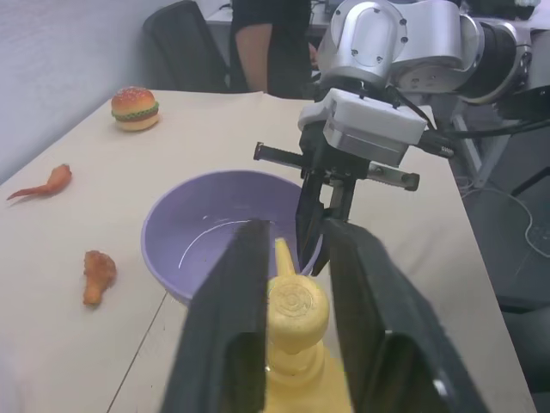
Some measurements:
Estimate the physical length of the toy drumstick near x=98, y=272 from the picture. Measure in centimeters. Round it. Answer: 6 centimeters.
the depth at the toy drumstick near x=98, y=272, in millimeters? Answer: Estimated at 379 millimeters.
